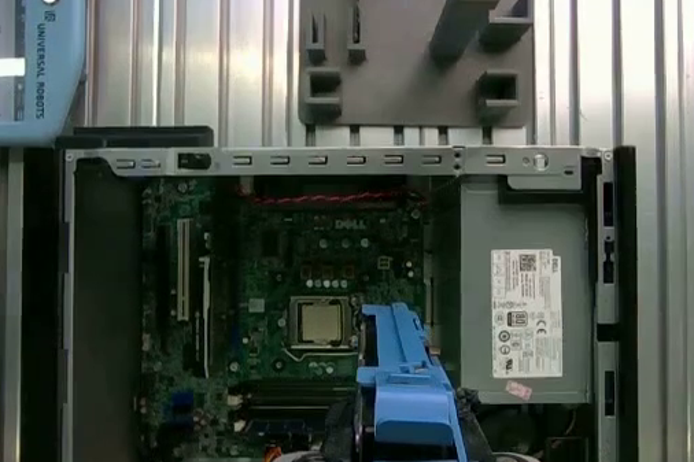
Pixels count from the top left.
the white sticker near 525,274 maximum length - 7.7 centimeters
